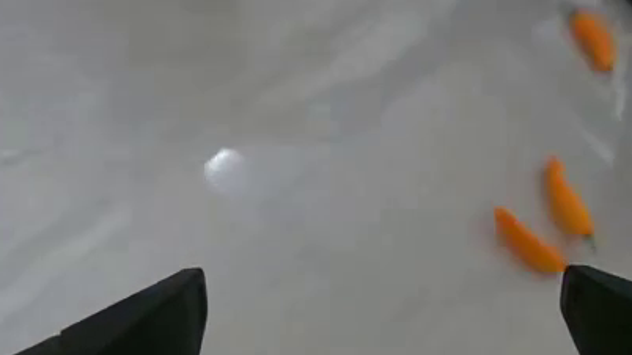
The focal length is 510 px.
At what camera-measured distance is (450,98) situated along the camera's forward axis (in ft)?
1.002

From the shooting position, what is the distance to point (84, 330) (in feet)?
0.252

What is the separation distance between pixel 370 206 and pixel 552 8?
31.9 cm

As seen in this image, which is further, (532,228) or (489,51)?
(489,51)

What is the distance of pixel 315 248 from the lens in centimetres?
21.0

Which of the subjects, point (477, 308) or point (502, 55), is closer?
point (477, 308)

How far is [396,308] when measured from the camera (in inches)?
8.60

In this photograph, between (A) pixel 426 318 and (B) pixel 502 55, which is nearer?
(A) pixel 426 318

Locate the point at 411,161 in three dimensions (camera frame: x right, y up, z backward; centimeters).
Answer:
(4.9, 0.8, -26.3)

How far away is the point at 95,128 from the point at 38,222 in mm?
40

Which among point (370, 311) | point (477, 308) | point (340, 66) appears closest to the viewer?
point (370, 311)

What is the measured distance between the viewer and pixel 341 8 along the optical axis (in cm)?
28.9

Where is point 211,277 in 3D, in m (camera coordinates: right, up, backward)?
(-0.037, -0.036, -0.183)

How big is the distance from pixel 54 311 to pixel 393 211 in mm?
148

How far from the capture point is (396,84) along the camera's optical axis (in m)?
0.285

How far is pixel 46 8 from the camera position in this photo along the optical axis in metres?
0.197

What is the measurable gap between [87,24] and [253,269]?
0.376ft

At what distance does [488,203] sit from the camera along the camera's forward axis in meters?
0.281

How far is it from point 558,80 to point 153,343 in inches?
15.26

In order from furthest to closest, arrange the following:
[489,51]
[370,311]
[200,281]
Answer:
[489,51]
[370,311]
[200,281]

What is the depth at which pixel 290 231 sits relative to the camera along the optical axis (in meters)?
0.208

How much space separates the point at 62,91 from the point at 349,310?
13.6 cm

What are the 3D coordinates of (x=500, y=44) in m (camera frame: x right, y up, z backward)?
(0.133, 0.095, -0.365)
